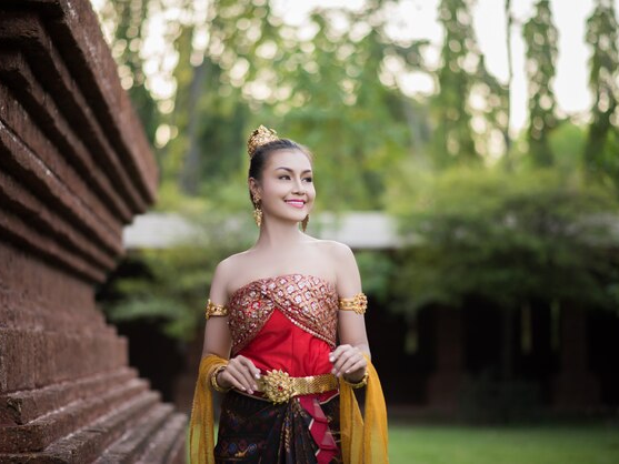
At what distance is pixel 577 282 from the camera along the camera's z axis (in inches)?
591

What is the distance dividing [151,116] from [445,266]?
251 inches

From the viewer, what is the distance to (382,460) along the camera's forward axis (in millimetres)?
2789

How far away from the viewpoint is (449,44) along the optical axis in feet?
19.0

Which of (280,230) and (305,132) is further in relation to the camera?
(305,132)

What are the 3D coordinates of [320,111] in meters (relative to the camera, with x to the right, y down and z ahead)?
(0.14, -1.56, 12.84)

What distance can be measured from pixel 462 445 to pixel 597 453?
1.65m

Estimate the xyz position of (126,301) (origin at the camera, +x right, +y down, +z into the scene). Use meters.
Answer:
(-3.06, 1.16, 16.52)

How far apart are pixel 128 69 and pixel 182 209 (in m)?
7.88

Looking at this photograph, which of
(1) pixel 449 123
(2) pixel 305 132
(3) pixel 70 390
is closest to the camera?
(3) pixel 70 390

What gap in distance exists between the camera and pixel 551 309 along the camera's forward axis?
1866cm

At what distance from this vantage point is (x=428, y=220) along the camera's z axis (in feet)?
49.6

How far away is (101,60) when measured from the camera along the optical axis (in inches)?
148

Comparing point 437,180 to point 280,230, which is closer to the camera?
point 280,230

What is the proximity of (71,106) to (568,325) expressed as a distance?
1484cm

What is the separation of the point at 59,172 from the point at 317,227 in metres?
10.8

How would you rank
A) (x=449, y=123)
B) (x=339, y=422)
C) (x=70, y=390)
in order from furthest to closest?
(x=449, y=123)
(x=70, y=390)
(x=339, y=422)

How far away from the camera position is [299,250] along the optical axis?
298 centimetres

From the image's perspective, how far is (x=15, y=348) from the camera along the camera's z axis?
114 inches

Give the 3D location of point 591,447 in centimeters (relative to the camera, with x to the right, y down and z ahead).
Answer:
(328, 251, 1157)

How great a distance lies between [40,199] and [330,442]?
152cm

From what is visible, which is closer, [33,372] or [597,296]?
[33,372]

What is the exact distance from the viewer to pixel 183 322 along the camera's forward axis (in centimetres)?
1531
